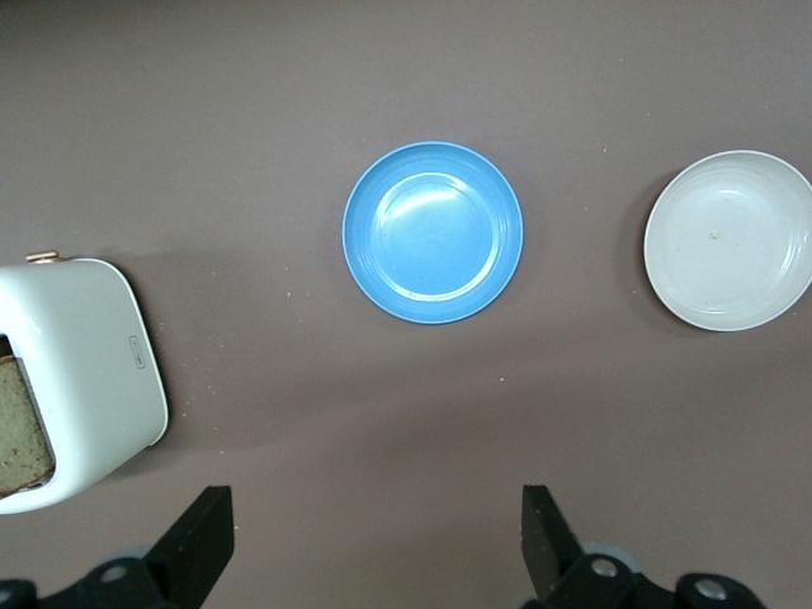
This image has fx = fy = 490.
Align with the toaster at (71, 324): left or right? -> left
How much up-down offset separates the blue plate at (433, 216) from the TCP's approach line in the tool frame (millimetres)? -> up by 133 mm
How much up or down, in gripper terms, separates the jaws' aim from the toaster (millimetres)? -> up by 23 mm
In order to align with the blue plate, should the arm translate left or right? -> right
How far does the hand need to go straight ahead to be even with the toaster (millimetres)? -> 295 mm
